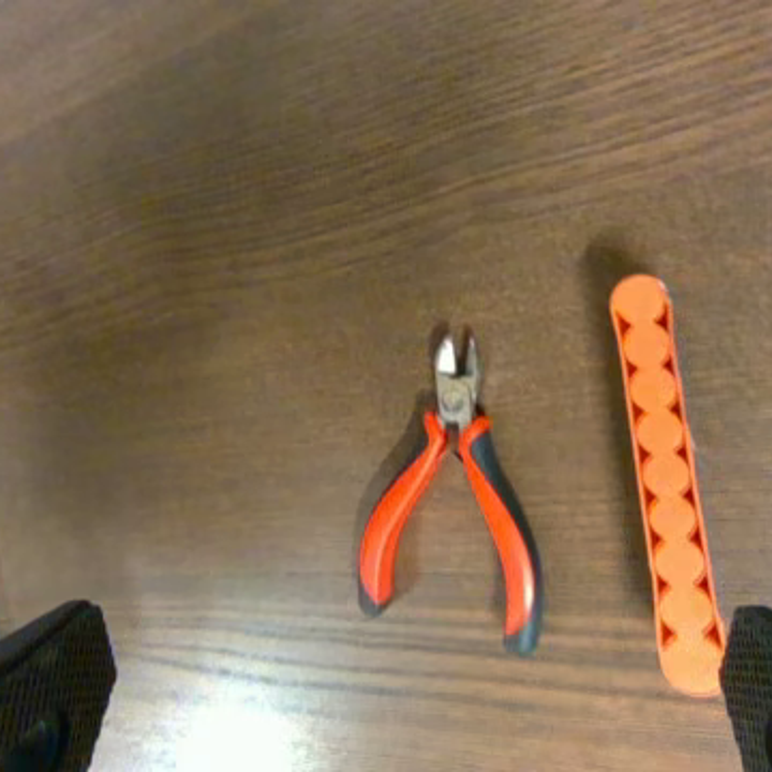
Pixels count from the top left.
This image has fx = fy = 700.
From the wrist camera, does the pliers at <455, 417> show up left or right of the gripper? -> From what I can see, right.
how far till the fingertips are even with the pliers at <455, 417>
Report lengths in cm. -> The pliers at <455, 417>: 14.3 centimeters.
